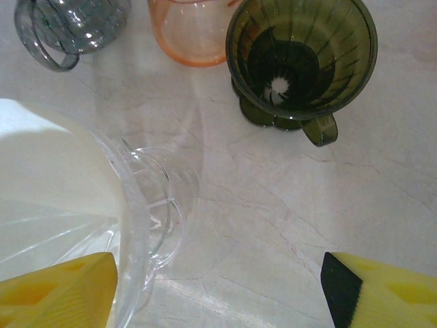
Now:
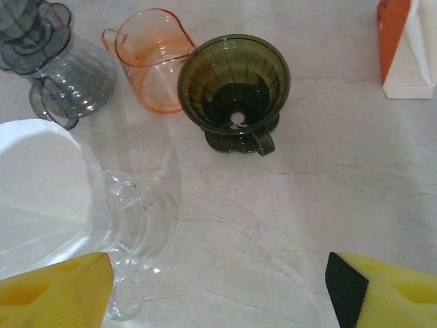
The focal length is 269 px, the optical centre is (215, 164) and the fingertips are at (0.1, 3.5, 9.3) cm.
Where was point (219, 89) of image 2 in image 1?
[269, 46]
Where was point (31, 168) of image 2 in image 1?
[34, 161]
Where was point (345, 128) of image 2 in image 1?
[404, 118]
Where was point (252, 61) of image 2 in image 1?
[323, 16]
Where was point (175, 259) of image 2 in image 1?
[190, 240]
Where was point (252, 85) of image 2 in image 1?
[312, 49]
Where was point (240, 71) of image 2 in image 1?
[301, 27]
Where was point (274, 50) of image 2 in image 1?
[363, 11]
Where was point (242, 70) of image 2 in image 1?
[306, 26]
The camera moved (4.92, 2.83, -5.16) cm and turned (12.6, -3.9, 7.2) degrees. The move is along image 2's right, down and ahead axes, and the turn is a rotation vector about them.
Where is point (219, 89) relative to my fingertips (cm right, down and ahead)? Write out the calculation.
In image 1: (269, 46)
Lens distortion: small
Corrected for the turn = (269, 46) rotated by (-12.6, 3.9, -7.2) degrees = (273, 104)
Disparity in x = 273 - 219 = 54 px
Pixels from centre = 273 - 215 = 58 px
Depth = (focal length * move right - pixels from centre * move ahead) / disparity = (269 * 4.92 - 58 * (-5.16)) / 54 = (1323.48 - (-299.28)) / 54 = 1622.76 / 54 = 30.1 cm
Right of the camera = (x - centre x) * depth / focal length = (219 - 215) * 30.1 / 269 = 0.4 cm
Down from the camera = (y - centre y) * depth / focal length = (89 - 164) * 30.1 / 269 = -8.4 cm
From the fingertips = (right, down, depth) - fingertips = (0.4, -8.4, 30.1) - (0.1, 3.5, 9.3) = (0.3, -11.9, 20.8) cm
If I closed now, would that point be between the fingertips? no
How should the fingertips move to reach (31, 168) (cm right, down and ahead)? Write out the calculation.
In image 1: (34, 161)
Lens distortion: small
Corrected for the turn = (34, 161) rotated by (-12.6, 3.9, -7.2) degrees = (59, 241)
Disparity in y = 241 - 168 = 73 px
Pixels from centre = 241 - 164 = 77 px
Depth = (focal length * move down - pixels from centre * move ahead) / disparity = (269 * 2.83 - 77 * (-5.16)) / 73 = (761.27 - (-397.32)) / 73 = 1158.59 / 73 = 15.9 cm
Right of the camera = (x - centre x) * depth / focal length = (31 - 215) * 15.9 / 269 = -10.9 cm
Down from the camera = (y - centre y) * depth / focal length = (168 - 164) * 15.9 / 269 = 0.2 cm
From the fingertips = (right, down, depth) - fingertips = (-10.9, 0.2, 15.9) - (0.1, 3.5, 9.3) = (-11.0, -3.3, 6.6) cm
If I closed now, would that point be between the fingertips? no
